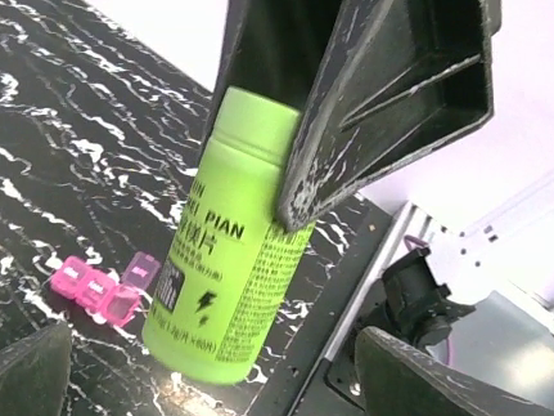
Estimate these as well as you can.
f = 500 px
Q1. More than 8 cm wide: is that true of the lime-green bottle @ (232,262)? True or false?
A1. false

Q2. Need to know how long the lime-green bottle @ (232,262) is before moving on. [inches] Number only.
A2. 4.2

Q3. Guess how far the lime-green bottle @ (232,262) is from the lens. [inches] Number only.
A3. 7.2

